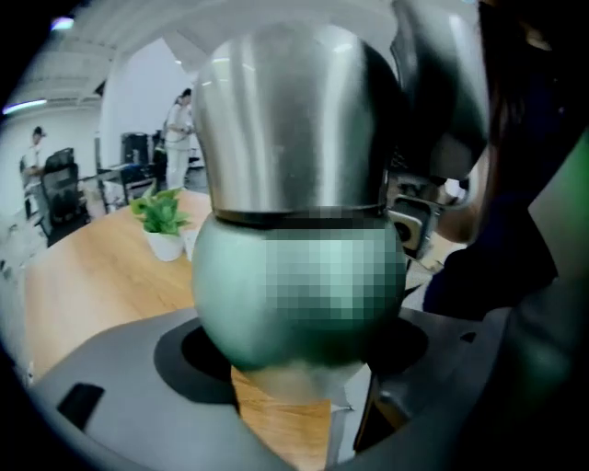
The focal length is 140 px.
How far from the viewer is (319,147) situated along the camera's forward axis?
0.118 ft

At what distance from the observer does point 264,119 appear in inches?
1.31

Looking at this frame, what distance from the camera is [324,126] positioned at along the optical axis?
34 mm

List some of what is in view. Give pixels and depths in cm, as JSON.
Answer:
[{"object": "steel lid", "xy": [290, 130], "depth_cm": 3.4}]

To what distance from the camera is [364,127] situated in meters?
0.04

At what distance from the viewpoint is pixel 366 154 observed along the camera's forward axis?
4.0 centimetres

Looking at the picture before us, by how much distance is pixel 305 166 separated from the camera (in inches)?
1.50

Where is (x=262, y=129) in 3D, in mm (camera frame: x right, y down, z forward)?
(-10, -31, 35)

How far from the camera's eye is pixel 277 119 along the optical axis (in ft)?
0.11

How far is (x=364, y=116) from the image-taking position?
0.03 m

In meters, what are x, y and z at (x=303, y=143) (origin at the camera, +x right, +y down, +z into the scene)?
(0.002, -0.026, 0.036)
